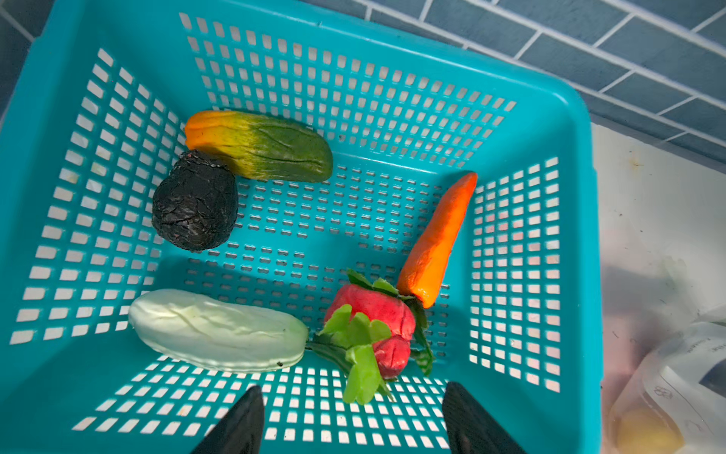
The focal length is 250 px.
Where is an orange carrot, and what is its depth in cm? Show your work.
Position in the image: (436, 239)
Edge pixels: (415, 296), (454, 184)
Apparent size = √((454 − 415)² + (296 − 184)²) = 119 px
Physical size ≈ 11.6 cm
Depth = focal length × physical size / apparent size = 250 × 11.6 / 119 = 24.4 cm
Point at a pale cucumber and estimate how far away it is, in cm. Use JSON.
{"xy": [216, 330], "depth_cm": 18.3}
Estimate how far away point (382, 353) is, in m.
0.187
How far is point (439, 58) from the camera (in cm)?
17.8
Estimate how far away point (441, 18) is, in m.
0.288
